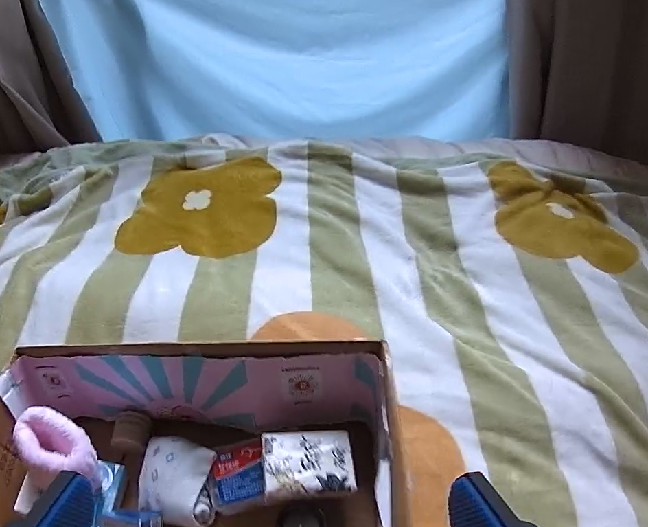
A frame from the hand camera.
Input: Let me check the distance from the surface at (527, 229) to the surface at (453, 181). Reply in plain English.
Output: The surface at (527, 229) and the surface at (453, 181) are 14.9 cm apart.
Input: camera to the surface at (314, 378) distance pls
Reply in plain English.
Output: The estimated depth of the surface at (314, 378) from the camera is 29.7 cm.
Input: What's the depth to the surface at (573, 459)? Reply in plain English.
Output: The camera is separated from the surface at (573, 459) by 29.0 cm.
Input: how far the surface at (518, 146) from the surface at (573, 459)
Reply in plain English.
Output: The segment joining the surface at (518, 146) and the surface at (573, 459) has a length of 66.2 cm.
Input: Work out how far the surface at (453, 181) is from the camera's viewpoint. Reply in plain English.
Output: In this image, the depth of the surface at (453, 181) is roughly 65.2 cm.
